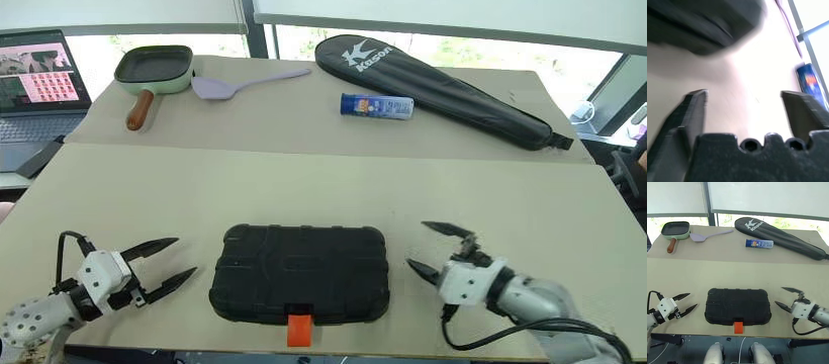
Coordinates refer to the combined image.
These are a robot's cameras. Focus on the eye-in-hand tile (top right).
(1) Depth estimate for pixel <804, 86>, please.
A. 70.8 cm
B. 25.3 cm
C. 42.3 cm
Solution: C
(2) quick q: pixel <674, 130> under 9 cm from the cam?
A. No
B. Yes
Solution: B
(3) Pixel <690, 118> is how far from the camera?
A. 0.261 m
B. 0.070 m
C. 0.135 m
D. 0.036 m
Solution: B
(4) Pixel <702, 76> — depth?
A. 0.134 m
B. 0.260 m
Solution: A
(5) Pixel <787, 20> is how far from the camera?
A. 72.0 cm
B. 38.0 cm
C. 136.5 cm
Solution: A
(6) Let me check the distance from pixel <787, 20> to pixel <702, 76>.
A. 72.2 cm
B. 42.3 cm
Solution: A
